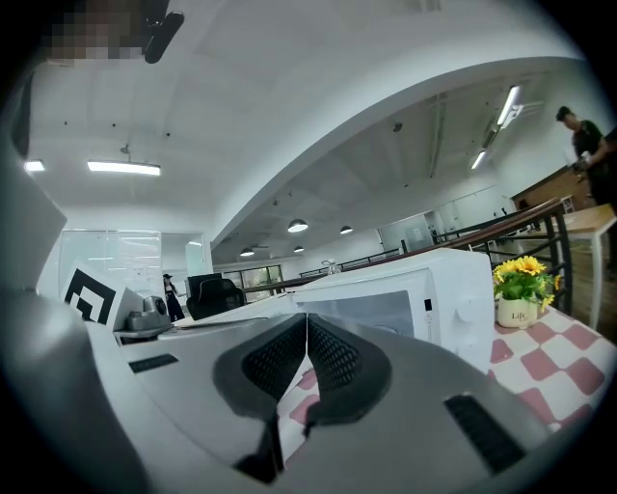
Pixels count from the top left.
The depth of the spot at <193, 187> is 2.77 m.
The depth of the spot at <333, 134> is 1.12 m.
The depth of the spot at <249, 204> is 1.96 m.
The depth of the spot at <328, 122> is 1.11 m.
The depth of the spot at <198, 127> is 1.70 m.
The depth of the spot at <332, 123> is 1.08 m.
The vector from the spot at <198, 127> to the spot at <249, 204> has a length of 1.74 m.
